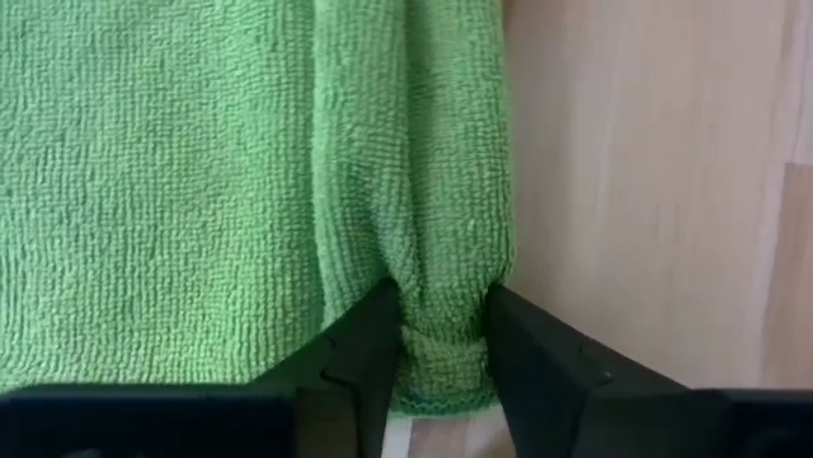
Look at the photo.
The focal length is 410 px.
Which direction, left or right, aligns the end effector with the green towel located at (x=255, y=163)? Left for the green towel.
depth from camera for the green towel
Use cm. The camera is 10.4cm from the green towel.
